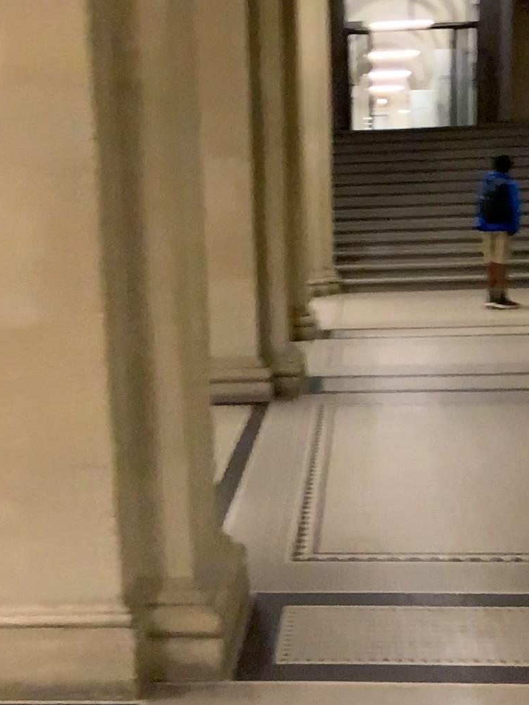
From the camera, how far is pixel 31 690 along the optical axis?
330 centimetres

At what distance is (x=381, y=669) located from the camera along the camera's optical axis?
11.2 feet

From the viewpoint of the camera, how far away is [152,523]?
11.3 ft

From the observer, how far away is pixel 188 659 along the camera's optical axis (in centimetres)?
336

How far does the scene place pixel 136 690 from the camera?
331cm

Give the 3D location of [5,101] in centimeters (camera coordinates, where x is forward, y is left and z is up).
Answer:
(307, 72, 70)

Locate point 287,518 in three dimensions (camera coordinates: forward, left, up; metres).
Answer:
(4.84, -0.10, -0.72)

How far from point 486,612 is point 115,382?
1536 millimetres

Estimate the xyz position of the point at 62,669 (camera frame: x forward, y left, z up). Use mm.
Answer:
(3307, 598, -942)

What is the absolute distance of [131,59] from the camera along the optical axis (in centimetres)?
316

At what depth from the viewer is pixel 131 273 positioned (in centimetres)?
327

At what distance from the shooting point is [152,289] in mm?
3298

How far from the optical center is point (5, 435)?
10.6 ft
